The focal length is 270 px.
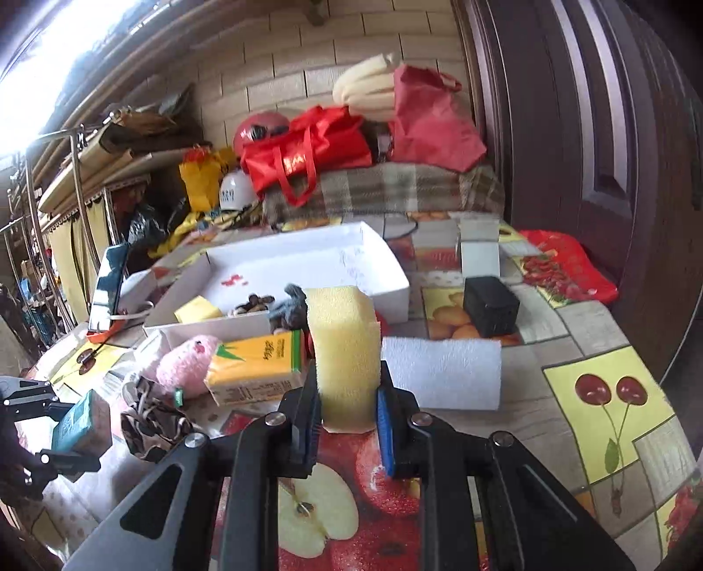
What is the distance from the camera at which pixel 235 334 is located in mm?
256

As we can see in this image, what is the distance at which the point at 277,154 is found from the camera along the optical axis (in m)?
0.721

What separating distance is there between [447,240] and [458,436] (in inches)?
17.84

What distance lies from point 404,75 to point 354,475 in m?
0.839

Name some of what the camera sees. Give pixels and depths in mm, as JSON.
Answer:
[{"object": "white towel", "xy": [442, 374], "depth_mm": 175}, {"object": "black cube", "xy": [490, 310], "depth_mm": 226}, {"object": "grey plush", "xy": [290, 310], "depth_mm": 226}, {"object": "small white box", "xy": [479, 257], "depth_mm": 334}, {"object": "yellow tissue pack", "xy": [259, 367], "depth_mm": 174}, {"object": "small yellow sponge", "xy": [198, 310], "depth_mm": 281}]

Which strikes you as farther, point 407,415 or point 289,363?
point 289,363

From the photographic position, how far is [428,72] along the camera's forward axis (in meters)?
0.600

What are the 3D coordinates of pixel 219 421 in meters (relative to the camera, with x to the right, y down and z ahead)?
(-0.104, 0.101, 0.186)

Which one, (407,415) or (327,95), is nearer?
(407,415)

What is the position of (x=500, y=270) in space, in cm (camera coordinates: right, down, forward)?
(22.3, -4.0, 35.0)

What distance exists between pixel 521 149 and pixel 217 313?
0.809m

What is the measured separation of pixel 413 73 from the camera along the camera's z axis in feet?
1.834

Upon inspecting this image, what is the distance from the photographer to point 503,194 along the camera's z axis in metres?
0.636

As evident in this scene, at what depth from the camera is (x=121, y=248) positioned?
13.51 inches

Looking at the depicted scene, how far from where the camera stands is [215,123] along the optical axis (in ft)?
3.192

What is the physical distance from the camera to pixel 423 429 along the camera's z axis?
69mm

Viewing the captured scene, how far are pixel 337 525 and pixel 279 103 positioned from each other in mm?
1278
